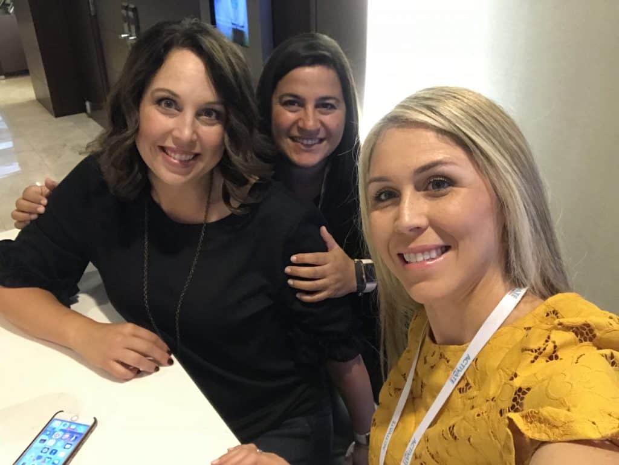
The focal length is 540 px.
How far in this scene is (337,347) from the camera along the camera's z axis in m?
1.23

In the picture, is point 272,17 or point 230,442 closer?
point 230,442

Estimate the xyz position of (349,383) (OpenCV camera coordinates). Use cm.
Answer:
(10, 37, 132)

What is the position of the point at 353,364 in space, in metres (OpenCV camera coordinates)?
(0.11, 0.32, 1.31)

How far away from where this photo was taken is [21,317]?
114 centimetres

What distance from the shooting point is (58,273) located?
1.28 metres

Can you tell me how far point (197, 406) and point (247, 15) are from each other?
1.87 metres

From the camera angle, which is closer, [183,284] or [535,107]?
[183,284]

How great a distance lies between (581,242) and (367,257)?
1.88 ft

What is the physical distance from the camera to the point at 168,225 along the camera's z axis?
1195 millimetres

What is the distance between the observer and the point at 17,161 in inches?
168

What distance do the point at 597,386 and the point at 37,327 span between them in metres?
1.02

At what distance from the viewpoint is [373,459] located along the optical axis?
1.01m

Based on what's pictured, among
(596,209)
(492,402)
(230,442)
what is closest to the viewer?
(492,402)

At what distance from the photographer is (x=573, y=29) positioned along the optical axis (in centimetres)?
130

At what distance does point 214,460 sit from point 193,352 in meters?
0.41

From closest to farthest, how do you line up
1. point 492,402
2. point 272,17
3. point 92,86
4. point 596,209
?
point 492,402 → point 596,209 → point 272,17 → point 92,86

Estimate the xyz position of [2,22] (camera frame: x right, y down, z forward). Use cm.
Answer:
(-378, -259, 663)

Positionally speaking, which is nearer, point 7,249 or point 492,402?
point 492,402

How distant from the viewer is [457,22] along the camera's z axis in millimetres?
1553

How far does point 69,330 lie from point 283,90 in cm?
83

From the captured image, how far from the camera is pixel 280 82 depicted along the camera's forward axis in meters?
1.51

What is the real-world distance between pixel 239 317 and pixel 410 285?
44cm
